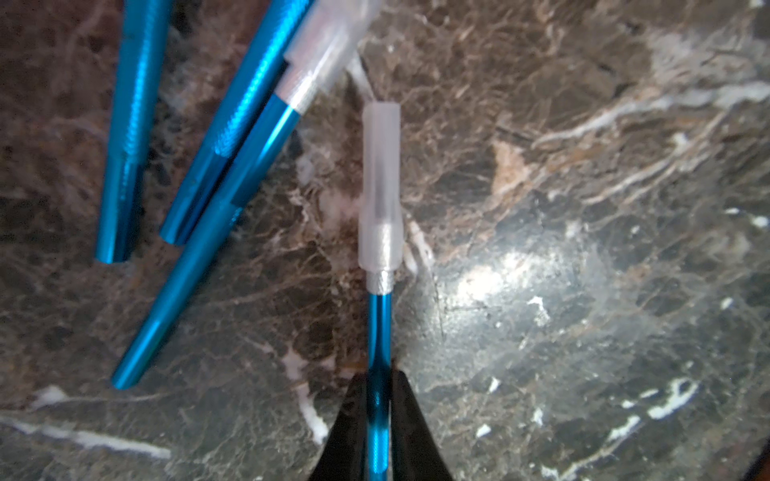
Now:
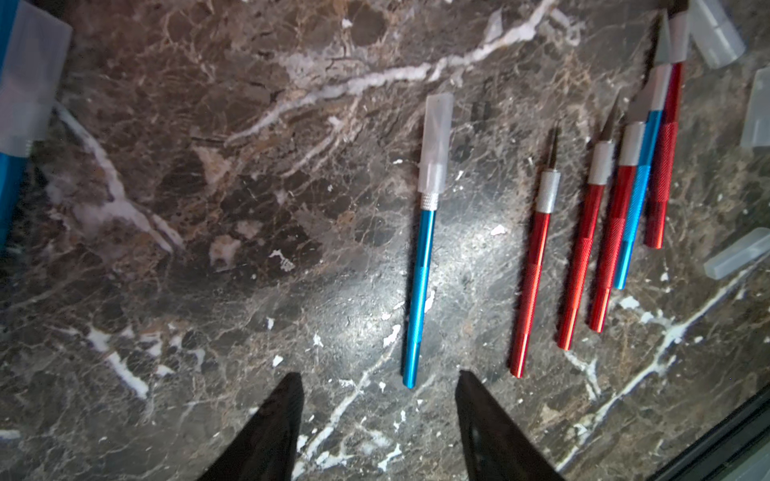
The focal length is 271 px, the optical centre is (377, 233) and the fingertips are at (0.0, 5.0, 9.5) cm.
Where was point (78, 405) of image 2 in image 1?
[244, 435]
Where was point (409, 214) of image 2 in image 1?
[713, 283]
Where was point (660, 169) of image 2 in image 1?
out of view
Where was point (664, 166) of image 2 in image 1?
out of view
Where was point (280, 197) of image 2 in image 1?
[571, 230]
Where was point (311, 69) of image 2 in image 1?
[683, 61]
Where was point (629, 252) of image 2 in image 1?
out of view
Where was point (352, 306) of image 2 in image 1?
[595, 384]
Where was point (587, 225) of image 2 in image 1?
out of view
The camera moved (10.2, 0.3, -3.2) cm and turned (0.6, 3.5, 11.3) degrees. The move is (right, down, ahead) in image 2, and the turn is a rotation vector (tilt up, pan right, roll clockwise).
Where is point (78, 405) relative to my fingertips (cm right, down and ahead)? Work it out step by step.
Same point in image 1: (244, 435)
Lens distortion: small
Without the rotation = (244, 435) rotated by (-0.6, -3.5, -11.3) degrees = (266, 470)
Disparity in x = 266 - 78 = 188 px
Pixels from centre = 266 - 377 = -111 px
Depth = (focal length × move right - pixels from centre × move ahead) / disparity = (271 × 10.2 - (-111) × (-3.2)) / 188 = (2764.2 - 355.2) / 188 = 2409 / 188 = 12.8 cm
Right of the camera ≈ -14.2 cm
Down from the camera ≈ 7.7 cm
Offset = (right, down, depth) - fingertips = (-14.2, 7.7, 12.8) - (0.0, 5.0, 9.5) = (-14.2, 2.7, 3.3) cm
Would closing now pinch that exact spot? no
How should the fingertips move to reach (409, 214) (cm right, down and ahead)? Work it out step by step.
Same point in image 1: (713, 283)
Lens distortion: small
Without the rotation = (713, 283) rotated by (-0.6, -3.5, -11.3) degrees = (677, 222)
Disparity in x = 677 - 409 = 268 px
Pixels from centre = 677 - 377 = 300 px
Depth = (focal length × move right - pixels from centre × move ahead) / disparity = (271 × 10.2 - 300 × (-3.2)) / 268 = (2764.2 - (-960)) / 268 = 3724.2 / 268 = 13.9 cm
Right of the camera = (x - centre x) × depth / focal length = (409 - 377) × 13.9 / 271 = 1.6 cm
Down from the camera = (y - centre y) × depth / focal length = (214 - 233) × 13.9 / 271 = -1.0 cm
Offset = (right, down, depth) - fingertips = (1.6, -1.0, 13.9) - (0.0, 5.0, 9.5) = (1.6, -6.0, 4.4) cm
Would closing now pinch that exact spot? no
